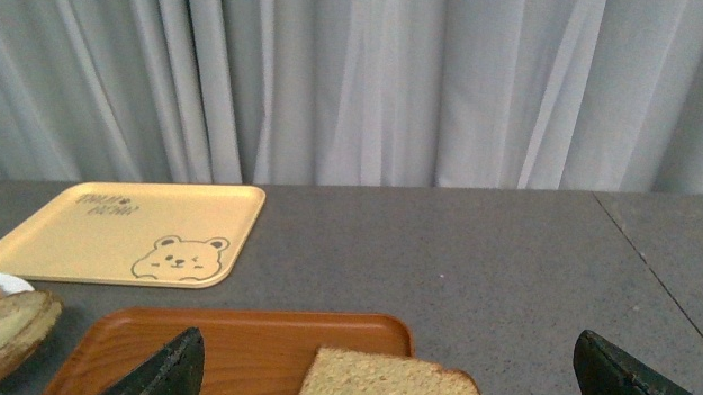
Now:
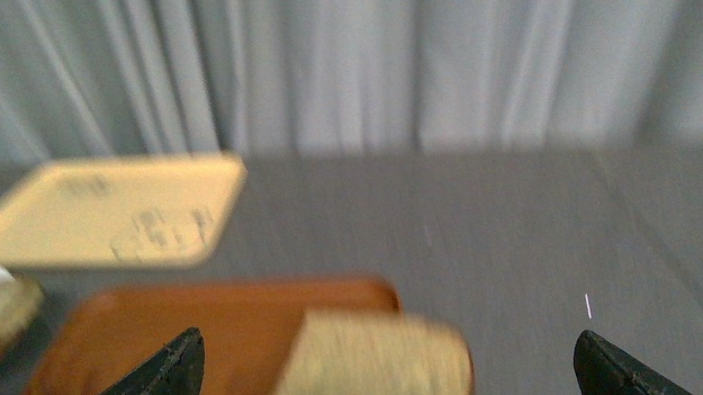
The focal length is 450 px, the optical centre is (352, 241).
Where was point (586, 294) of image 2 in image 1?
out of view
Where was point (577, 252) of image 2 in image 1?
hidden
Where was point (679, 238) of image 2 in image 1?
out of view
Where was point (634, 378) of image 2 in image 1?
on the gripper
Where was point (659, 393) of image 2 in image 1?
on the gripper
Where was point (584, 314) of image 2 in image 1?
out of view
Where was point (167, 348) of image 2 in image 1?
on the gripper
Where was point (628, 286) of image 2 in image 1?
out of view
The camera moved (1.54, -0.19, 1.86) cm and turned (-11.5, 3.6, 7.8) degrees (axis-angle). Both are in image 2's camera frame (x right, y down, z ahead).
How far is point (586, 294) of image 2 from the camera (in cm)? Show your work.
In image 1: out of view, so can't triangulate
Depth ≈ 37.6 cm
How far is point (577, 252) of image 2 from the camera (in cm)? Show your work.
In image 1: hidden, so can't triangulate
Depth ≈ 40.9 cm
